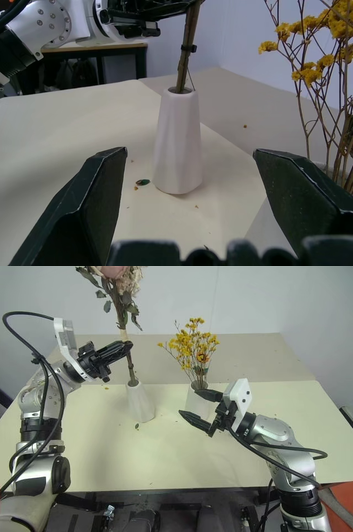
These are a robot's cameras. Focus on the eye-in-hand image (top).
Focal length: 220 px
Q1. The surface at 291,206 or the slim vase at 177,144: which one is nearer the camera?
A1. the surface at 291,206

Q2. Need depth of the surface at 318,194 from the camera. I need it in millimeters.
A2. approx. 63mm

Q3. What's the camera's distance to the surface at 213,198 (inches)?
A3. approx. 13.3in

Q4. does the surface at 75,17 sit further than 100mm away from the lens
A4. yes

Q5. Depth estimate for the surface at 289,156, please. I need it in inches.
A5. approx. 3.2in

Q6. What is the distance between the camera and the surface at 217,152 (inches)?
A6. approx. 17.3in

